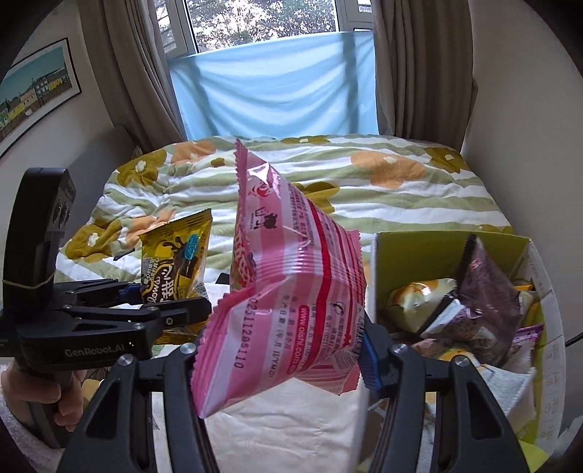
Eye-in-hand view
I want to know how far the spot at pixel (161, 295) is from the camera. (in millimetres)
135 millimeters

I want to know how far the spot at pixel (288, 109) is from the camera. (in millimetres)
1156 millimeters

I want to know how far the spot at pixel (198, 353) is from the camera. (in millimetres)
68 millimeters

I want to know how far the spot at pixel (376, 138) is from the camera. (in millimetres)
970 millimeters

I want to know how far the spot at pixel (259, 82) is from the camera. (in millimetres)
1034 millimeters

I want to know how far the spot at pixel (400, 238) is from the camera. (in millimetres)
227 millimeters

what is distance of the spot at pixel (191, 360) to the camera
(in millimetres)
72 millimeters

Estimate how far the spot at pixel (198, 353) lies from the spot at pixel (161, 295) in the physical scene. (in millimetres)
88 millimeters

